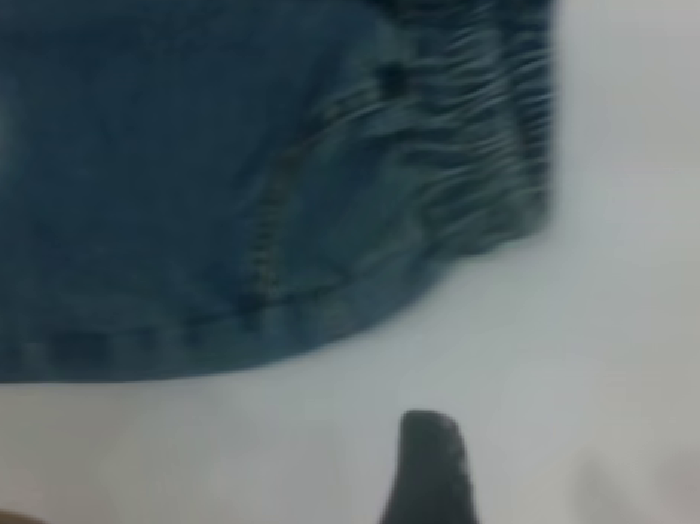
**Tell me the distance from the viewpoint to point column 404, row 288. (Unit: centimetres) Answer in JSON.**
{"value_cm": 36.1}

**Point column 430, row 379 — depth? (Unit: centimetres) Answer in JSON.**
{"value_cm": 35.5}

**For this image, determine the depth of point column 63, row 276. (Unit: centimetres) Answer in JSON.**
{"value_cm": 39.8}

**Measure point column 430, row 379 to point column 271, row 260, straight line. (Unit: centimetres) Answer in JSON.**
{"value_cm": 8.1}

